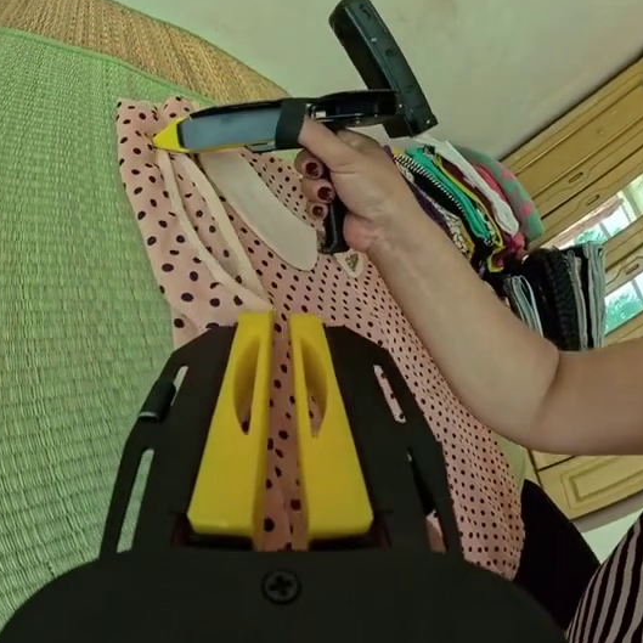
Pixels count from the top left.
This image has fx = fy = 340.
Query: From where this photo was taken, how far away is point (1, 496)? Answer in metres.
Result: 0.126 m
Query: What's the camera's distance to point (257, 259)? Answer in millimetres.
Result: 429 mm
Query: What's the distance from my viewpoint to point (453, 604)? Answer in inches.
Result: 1.7 in
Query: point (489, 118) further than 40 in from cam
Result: yes
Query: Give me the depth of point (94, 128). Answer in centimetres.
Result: 31.4 cm
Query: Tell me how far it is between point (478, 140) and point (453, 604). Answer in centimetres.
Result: 245.3 cm
